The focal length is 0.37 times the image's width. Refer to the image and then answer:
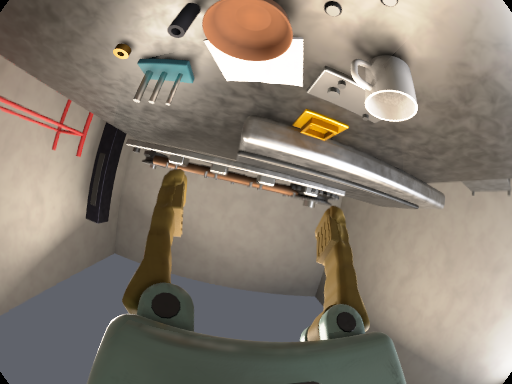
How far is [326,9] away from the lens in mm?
148

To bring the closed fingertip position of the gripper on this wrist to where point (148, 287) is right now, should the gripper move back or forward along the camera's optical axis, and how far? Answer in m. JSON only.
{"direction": "back", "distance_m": 0.084}

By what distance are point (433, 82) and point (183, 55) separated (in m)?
0.50

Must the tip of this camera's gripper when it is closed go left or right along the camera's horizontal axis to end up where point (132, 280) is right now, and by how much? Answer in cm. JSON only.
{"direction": "left", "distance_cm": 4.3}

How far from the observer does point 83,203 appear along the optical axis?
1754 mm

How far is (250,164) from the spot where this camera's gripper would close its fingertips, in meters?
0.68

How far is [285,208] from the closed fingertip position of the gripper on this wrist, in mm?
2998

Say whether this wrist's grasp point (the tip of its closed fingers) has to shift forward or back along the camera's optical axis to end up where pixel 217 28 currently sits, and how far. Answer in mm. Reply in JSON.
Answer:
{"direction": "forward", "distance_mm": 73}

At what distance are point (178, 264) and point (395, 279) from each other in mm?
3177

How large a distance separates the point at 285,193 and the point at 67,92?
4.180ft

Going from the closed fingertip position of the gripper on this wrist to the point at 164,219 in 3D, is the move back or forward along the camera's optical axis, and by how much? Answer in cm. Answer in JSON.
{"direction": "back", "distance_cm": 5.3}

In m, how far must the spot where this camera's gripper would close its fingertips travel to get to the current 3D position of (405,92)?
0.26

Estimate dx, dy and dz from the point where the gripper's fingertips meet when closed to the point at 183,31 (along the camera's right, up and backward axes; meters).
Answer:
(-0.102, 0.233, -0.046)

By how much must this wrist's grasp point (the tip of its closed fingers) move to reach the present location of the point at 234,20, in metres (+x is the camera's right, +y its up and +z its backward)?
(-0.033, 0.272, -0.067)

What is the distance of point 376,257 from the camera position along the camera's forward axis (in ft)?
6.53

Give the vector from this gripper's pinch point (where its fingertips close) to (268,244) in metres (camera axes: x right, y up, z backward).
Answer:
(0.207, -0.862, -2.907)

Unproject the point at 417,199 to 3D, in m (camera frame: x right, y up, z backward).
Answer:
(0.785, -0.036, -0.680)

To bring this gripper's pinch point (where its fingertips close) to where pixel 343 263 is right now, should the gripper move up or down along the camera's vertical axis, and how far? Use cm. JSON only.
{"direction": "down", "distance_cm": 2.9}

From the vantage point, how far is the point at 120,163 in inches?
99.42

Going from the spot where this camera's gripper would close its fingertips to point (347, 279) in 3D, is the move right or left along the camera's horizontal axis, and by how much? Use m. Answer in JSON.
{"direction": "right", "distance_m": 0.044}
